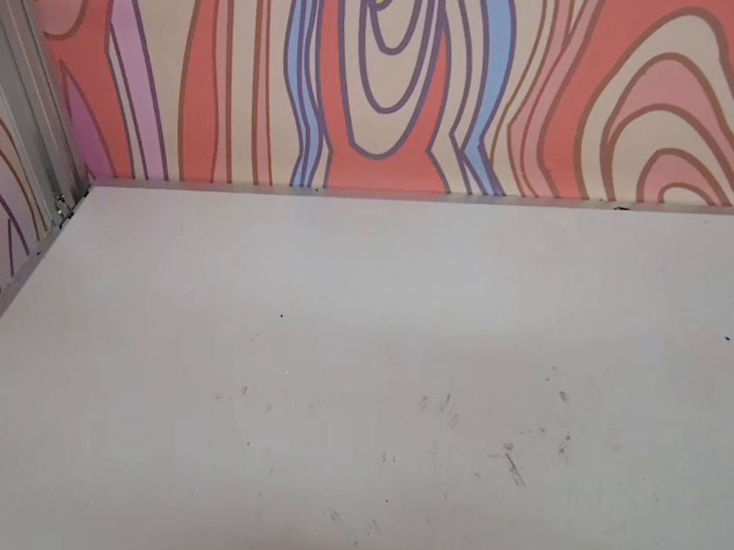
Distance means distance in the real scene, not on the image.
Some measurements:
Based on this photo, what's the distance between the point at [514, 528] and the point at [184, 485]? Reply in plain English. Answer: 5.9 inches
What's the depth of the point at [515, 518] in this frame? Reply in plain English. Answer: I'd estimate 10.5 inches.
Which one is more distant from the lens: the point at [200, 211] or the point at [648, 414]? Reply in plain English. Answer: The point at [200, 211] is the more distant one.
Need depth of the point at [184, 485] from the camera. Reply in plain English. Answer: Approximately 10.5 inches.
What's the camera's distance to the point at [514, 528]? Reply in plain English. Answer: Roughly 10.3 inches.
What's the z-distance of the point at [432, 115] from the camera? Reply in plain English. Answer: Approximately 18.2 inches.
Does the point at [109, 442] sit beyond the 5.9 inches mark from the camera? Answer: yes
